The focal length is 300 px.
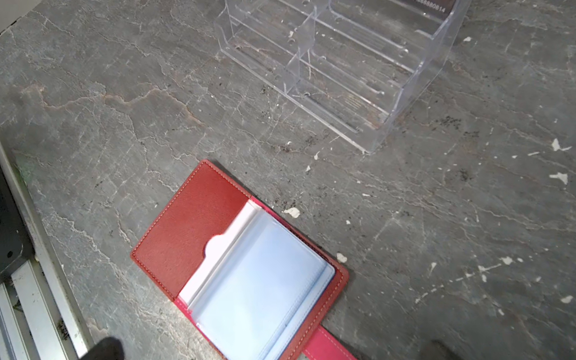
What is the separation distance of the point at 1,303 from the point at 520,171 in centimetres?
46.0

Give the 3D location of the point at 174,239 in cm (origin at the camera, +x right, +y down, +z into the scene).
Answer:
(-9.9, 4.8, 25.8)

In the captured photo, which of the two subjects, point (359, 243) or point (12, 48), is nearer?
point (359, 243)

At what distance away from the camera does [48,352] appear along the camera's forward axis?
0.248 metres

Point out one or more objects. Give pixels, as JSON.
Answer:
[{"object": "clear acrylic rack", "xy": [326, 49]}]

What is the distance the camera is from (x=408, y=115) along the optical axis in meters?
0.268

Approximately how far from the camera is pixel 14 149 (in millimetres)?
333

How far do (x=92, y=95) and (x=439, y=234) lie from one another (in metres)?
0.381

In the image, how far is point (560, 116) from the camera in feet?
0.812

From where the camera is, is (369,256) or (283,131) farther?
(283,131)

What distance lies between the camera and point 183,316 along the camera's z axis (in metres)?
0.242

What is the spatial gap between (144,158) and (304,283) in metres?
0.197

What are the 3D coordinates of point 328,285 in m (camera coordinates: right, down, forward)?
(0.029, 0.073, 0.224)

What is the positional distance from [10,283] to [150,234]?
0.157 m

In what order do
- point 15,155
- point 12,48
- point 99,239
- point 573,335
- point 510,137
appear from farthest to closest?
1. point 12,48
2. point 15,155
3. point 99,239
4. point 510,137
5. point 573,335

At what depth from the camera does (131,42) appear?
36.0 cm

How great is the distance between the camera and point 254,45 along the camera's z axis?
1.064 ft

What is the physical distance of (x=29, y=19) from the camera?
414 mm
